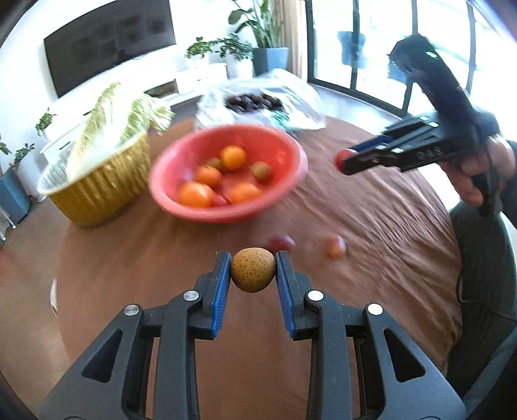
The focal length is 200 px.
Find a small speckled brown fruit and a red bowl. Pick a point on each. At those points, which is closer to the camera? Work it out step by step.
Small speckled brown fruit: pixel (252, 275), depth ≈ 10.0 cm
Red bowl: pixel (226, 212), depth ≈ 17.8 cm
Depths: 10.0 < 17.8
Answer: small speckled brown fruit
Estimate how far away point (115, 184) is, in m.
0.236
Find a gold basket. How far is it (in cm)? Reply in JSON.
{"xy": [97, 194], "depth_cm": 21.8}
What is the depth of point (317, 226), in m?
0.228
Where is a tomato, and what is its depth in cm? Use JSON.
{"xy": [339, 159], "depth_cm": 18.9}
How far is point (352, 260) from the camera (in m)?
0.192
